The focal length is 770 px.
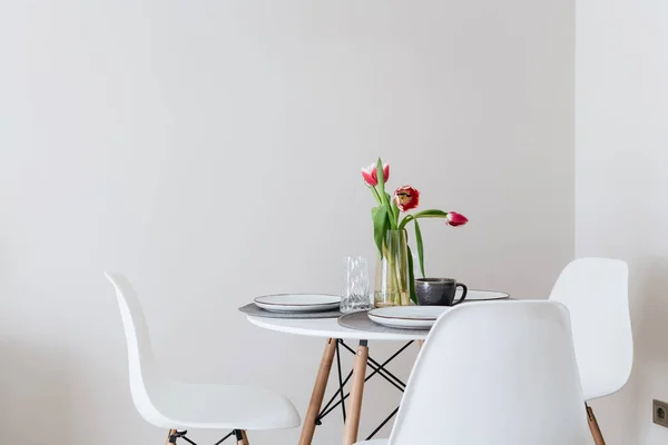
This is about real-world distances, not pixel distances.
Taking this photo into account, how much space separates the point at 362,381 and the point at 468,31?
183 cm

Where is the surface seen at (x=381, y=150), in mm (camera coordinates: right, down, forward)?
(189, -287, 3057)

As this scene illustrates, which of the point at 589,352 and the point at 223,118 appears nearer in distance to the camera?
the point at 589,352

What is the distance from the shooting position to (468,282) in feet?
10.4

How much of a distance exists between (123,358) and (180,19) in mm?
1272

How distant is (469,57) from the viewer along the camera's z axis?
3.18 m

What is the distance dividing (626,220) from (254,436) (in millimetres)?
1648

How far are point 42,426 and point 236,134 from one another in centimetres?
127

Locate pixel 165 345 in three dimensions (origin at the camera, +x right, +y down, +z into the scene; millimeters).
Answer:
(-624, 455, 2834)

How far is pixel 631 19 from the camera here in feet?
9.59

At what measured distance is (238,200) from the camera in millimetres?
2910

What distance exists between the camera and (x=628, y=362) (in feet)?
7.54

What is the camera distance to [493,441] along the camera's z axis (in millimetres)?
1375

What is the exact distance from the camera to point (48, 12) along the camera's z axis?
275 centimetres

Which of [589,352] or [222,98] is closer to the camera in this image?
[589,352]

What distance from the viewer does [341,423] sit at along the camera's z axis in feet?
9.75

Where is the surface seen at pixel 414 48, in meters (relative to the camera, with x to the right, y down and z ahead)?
(0.33, -0.71, 3.10)

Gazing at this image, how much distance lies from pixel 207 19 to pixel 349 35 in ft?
1.82

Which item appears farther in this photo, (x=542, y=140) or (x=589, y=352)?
(x=542, y=140)

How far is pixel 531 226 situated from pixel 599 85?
64cm

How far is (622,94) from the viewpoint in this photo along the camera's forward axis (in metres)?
2.97
